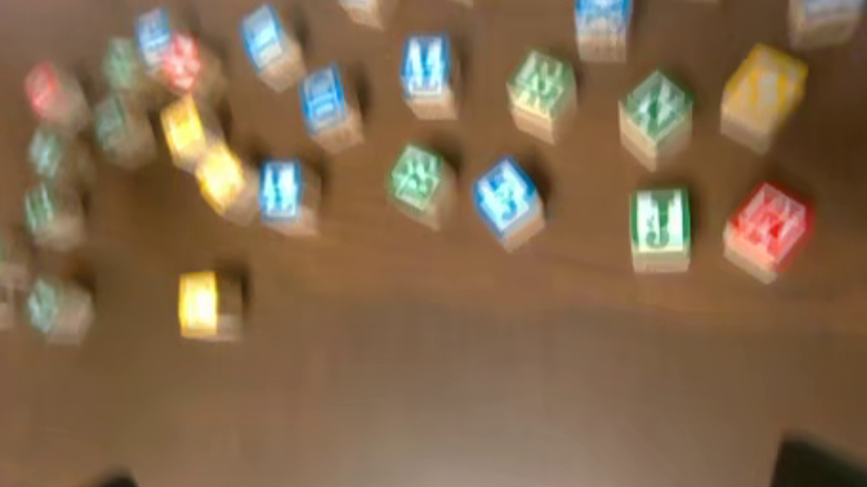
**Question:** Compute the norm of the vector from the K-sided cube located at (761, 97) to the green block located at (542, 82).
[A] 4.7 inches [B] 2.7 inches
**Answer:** [A]

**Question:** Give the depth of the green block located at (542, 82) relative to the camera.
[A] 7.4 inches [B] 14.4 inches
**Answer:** [B]

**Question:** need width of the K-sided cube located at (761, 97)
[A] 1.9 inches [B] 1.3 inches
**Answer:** [B]

